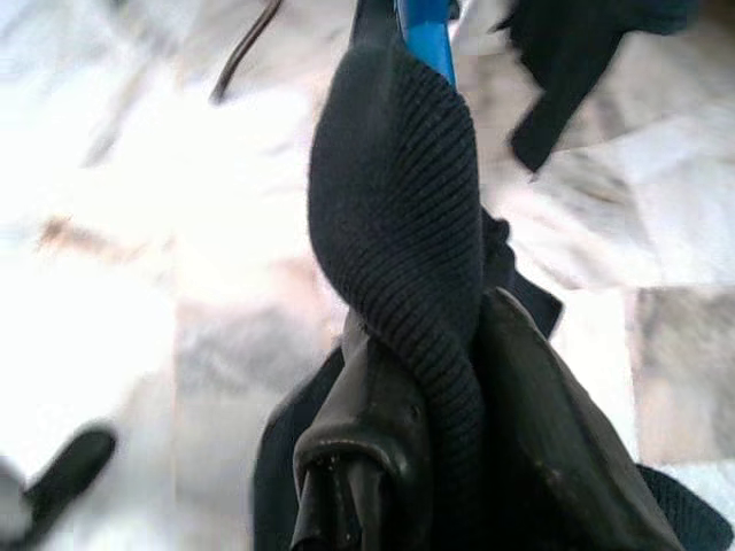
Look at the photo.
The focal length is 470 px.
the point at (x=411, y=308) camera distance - 6.1 cm
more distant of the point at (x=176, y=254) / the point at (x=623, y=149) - the point at (x=623, y=149)
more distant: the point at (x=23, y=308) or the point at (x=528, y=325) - the point at (x=23, y=308)
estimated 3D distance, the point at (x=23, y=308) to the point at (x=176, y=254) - 25.7 cm
